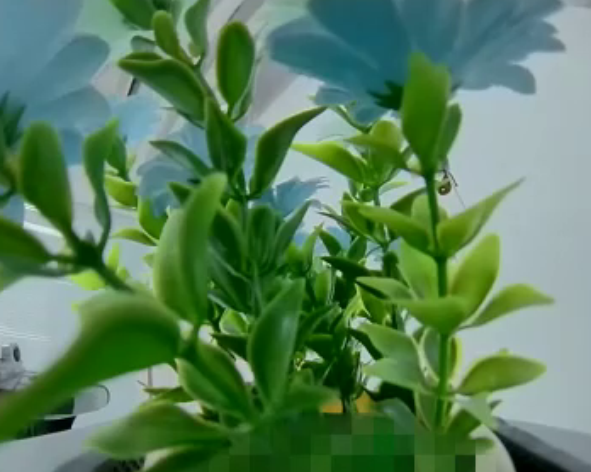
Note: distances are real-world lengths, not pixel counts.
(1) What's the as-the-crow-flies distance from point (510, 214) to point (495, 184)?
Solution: 74 mm.
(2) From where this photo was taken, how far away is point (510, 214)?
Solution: 382 mm.
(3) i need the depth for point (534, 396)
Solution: 248 mm.
